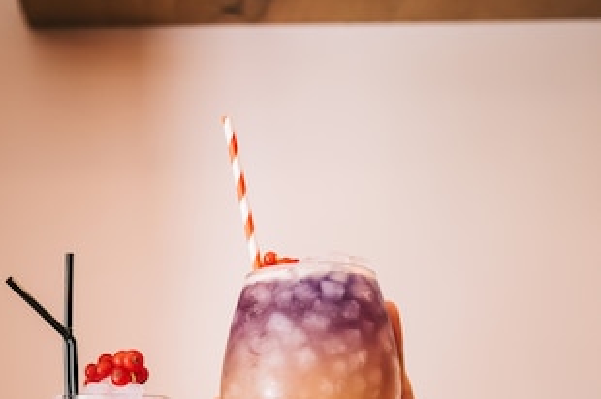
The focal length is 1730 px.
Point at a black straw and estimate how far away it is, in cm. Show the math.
Pixel: (59, 330)
Edges: (14, 279), (76, 394)
Span in the image = sqrt((76 - 14)^2 + (394 - 279)^2) = 131 px
Real span ≈ 7.1 cm
Distance from the camera = focal length * real span / span in the image = 1730 * 7.1 / 131 = 93.8 cm
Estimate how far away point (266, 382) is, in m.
0.939
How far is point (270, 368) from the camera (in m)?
0.938
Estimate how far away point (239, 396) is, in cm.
95.8
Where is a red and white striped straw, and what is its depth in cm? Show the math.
Pixel: (241, 192)
Edges: (225, 115), (256, 268)
Span in the image = sqrt((256 - 225)^2 + (268 - 115)^2) = 156 px
Real span ≈ 9.0 cm
Distance from the camera = focal length * real span / span in the image = 1730 * 9.0 / 156 = 99.8 cm
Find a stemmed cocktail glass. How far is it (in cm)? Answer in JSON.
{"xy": [311, 368], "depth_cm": 92.6}
